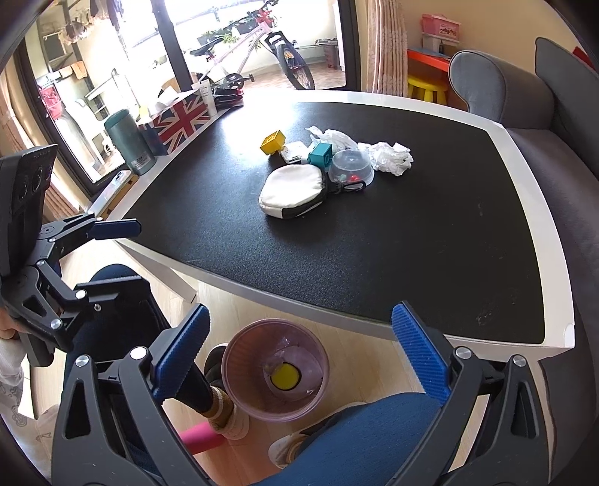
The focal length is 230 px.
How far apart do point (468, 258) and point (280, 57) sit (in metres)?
1.754

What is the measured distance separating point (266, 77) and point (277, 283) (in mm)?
2782

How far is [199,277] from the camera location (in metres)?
0.257

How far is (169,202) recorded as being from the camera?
0.326m

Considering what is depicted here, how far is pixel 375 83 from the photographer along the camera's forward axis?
1.109m

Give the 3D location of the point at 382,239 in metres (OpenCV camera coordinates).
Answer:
(0.085, -0.003, 0.227)

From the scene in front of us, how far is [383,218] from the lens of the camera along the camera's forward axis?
243 mm

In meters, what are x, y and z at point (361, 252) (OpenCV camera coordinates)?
(0.062, 0.009, 0.223)

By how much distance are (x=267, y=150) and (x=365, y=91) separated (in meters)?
1.420

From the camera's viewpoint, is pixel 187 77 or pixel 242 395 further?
pixel 187 77

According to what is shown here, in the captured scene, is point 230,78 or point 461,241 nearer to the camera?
point 461,241

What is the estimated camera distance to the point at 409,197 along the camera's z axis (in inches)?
10.08

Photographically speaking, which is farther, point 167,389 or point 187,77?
point 187,77

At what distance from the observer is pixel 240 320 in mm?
676

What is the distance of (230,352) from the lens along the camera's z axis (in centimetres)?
41.5

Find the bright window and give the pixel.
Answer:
(112, 71)

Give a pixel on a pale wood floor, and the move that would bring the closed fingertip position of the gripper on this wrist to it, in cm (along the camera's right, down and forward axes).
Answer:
(359, 370), offset (15.9, 30.5, 40.4)

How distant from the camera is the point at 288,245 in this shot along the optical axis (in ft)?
0.791

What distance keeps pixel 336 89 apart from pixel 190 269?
1.608 m
